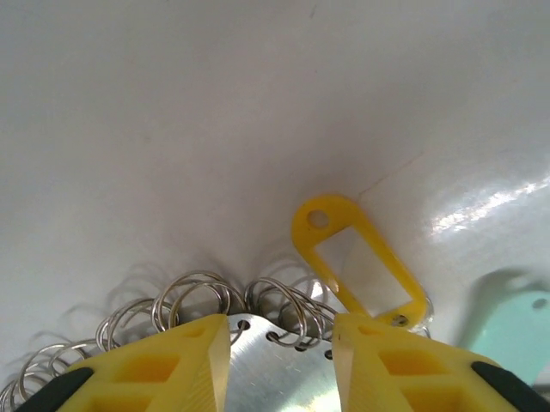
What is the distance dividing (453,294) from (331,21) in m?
0.081

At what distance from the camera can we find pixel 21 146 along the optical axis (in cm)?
10.7

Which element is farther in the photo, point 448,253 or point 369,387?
point 448,253

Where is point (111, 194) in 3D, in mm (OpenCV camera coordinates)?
(-52, -4, 107)

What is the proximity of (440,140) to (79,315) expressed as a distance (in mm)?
136

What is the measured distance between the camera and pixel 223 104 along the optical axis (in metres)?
0.091

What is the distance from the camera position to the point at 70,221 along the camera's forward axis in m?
0.113

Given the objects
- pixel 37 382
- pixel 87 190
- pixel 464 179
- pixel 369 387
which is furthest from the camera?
pixel 37 382

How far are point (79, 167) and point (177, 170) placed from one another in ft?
0.110

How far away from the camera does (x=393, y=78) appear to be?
81 millimetres

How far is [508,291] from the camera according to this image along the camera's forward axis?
9.3 cm

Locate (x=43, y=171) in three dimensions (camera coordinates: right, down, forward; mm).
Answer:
(-76, -11, 109)

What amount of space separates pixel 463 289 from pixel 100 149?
11.5 cm

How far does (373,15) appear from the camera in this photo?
7.8cm

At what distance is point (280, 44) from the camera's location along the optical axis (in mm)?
83

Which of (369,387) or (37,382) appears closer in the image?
(369,387)

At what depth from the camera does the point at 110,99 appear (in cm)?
9.6

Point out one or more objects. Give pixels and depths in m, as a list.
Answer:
- silver plate [271,373]: 0.115 m
